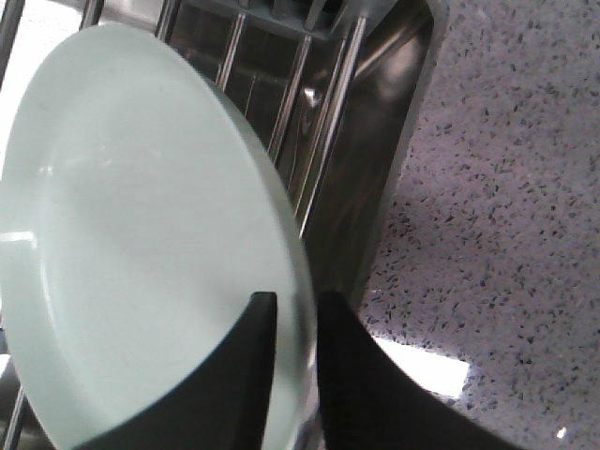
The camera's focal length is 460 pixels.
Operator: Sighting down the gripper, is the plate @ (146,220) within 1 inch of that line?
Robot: no
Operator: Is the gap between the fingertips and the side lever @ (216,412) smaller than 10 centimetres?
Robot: yes
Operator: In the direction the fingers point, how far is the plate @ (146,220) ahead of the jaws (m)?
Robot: 0.047
